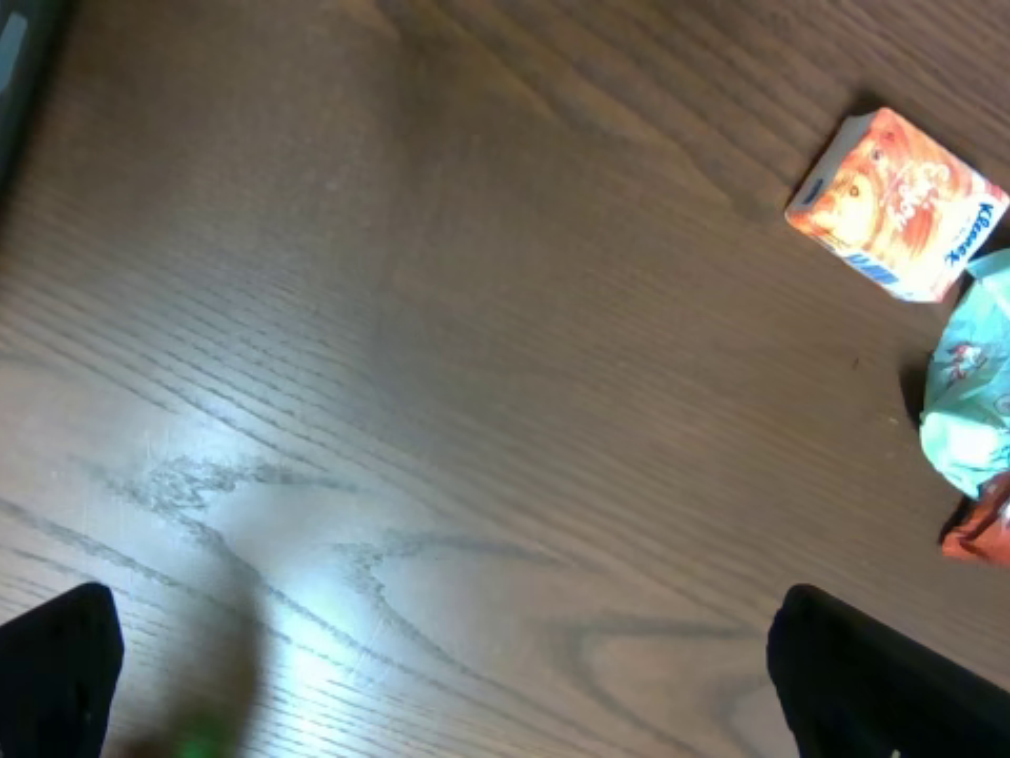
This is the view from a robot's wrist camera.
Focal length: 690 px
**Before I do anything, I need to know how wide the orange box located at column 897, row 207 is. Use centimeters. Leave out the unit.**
7.4

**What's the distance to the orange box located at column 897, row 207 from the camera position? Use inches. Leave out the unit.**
11.1

